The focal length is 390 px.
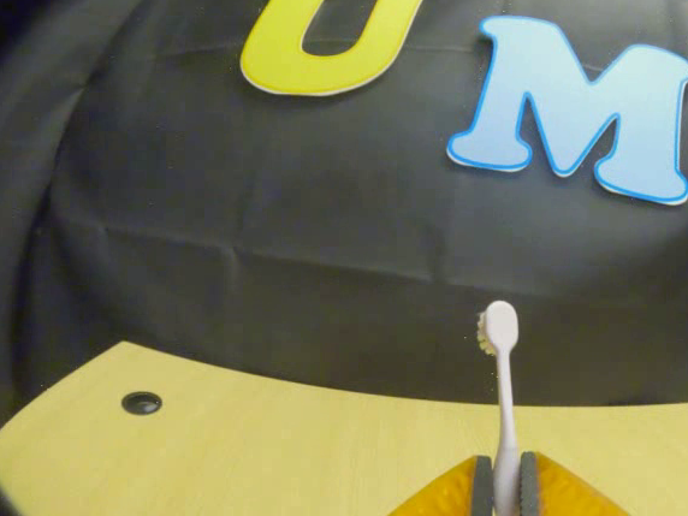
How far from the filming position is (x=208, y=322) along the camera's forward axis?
0.58 metres

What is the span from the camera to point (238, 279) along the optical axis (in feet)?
1.85

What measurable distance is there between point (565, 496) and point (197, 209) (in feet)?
1.97

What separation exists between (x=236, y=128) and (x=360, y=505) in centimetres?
56.4

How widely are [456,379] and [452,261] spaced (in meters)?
0.19

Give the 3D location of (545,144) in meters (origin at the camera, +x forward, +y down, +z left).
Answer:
(0.446, -0.181, -0.257)

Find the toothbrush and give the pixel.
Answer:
[505, 408]

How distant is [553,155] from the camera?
447 mm

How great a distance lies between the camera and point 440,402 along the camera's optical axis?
0.49 meters

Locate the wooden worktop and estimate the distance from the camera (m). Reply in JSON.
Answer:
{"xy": [227, 469], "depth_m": 0.318}

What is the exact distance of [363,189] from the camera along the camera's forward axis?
1.708 ft

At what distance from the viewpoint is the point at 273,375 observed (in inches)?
21.61

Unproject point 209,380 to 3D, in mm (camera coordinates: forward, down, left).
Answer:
(508, 185, 206)

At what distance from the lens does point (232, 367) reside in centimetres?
56.3

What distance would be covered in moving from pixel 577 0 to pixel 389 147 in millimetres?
420

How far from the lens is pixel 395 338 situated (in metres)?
0.51
